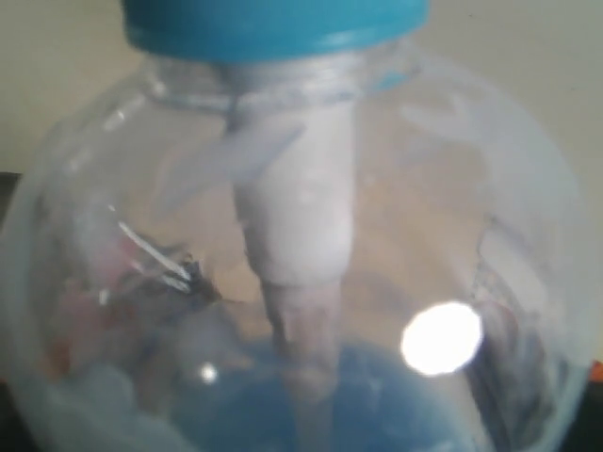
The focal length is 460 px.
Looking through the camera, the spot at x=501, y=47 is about 34 cm away.
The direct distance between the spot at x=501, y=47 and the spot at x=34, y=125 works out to 35 cm.
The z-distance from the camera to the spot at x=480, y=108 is 35 cm.
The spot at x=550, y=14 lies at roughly 31 cm from the camera.
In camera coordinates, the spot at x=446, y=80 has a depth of 36 cm.
